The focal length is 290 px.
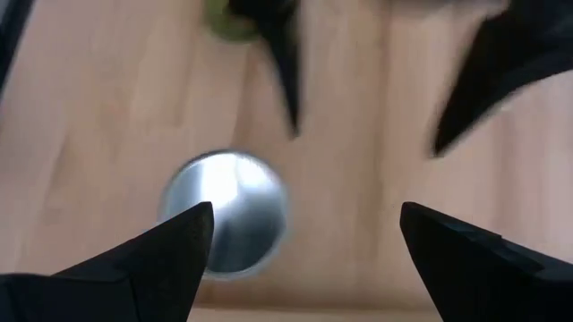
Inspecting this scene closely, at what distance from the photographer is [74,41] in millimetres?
256

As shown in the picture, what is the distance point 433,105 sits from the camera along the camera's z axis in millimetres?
288

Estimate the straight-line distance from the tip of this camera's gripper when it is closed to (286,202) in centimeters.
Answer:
14.3

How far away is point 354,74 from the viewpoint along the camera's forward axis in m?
0.28

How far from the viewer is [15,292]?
35 millimetres

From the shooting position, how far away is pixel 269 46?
0.13 metres

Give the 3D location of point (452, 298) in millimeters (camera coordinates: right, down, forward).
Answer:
(47, 38, 80)

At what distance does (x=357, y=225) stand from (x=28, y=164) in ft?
0.91

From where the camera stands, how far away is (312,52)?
28.3cm

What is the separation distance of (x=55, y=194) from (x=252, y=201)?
0.16 meters

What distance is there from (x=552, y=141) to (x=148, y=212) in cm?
40.0

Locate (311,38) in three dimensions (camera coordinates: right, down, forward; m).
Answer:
(0.026, -0.123, 0.286)

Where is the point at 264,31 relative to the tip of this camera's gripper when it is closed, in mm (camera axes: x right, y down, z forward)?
(-19, -76, 18)

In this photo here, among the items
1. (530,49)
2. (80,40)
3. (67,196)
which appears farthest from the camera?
(80,40)

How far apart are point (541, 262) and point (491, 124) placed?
0.28 metres

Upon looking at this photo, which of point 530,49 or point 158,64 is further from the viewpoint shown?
point 158,64

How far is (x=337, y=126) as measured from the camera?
271 millimetres

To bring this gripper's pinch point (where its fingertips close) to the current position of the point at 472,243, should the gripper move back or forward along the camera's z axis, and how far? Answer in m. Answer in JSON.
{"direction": "back", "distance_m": 0.037}

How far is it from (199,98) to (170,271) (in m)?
0.21

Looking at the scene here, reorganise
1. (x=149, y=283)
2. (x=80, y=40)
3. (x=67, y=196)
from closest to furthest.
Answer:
(x=149, y=283), (x=67, y=196), (x=80, y=40)

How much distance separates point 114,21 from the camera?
26.4cm

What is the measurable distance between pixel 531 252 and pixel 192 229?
86 millimetres

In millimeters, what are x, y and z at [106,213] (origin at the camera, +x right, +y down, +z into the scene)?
(-143, 41, 232)

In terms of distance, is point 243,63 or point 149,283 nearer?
point 149,283

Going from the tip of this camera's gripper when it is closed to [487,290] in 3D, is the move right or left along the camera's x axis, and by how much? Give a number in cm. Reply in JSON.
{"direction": "right", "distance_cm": 3.8}

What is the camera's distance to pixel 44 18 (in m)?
0.26

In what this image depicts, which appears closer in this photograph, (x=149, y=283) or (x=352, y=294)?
(x=149, y=283)
